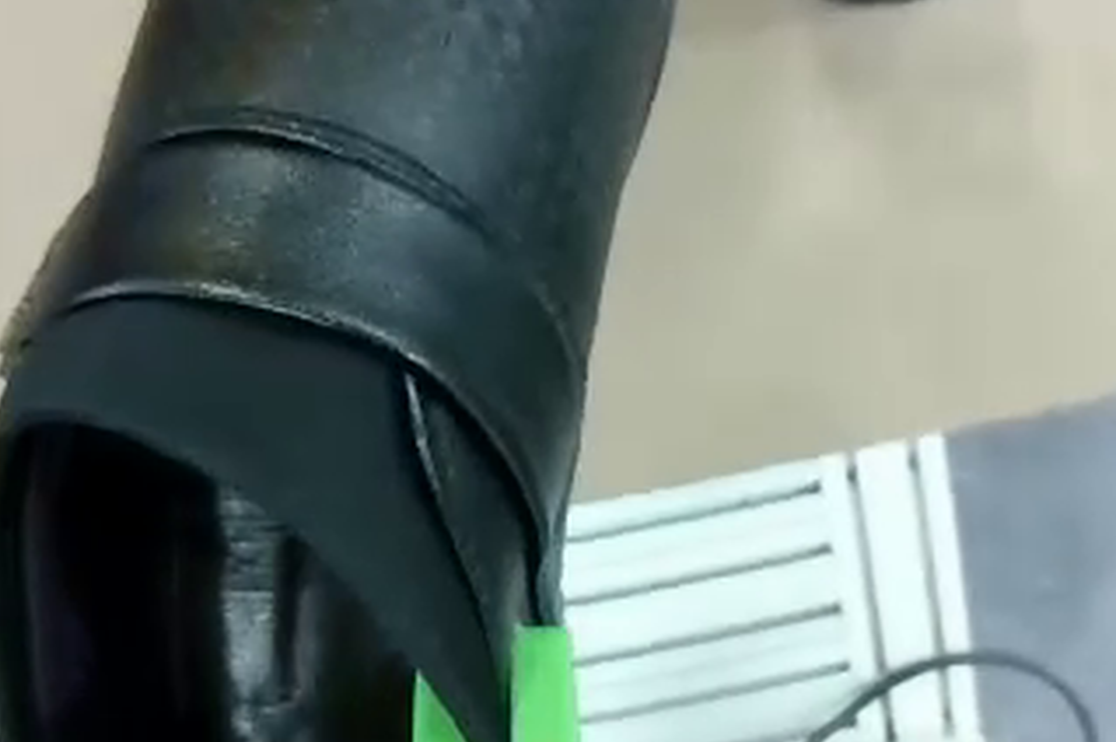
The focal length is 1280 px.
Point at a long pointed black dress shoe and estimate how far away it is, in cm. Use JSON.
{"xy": [278, 467], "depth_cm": 12.5}
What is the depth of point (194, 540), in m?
0.161
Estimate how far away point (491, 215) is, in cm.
14.7
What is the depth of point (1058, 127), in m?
0.414
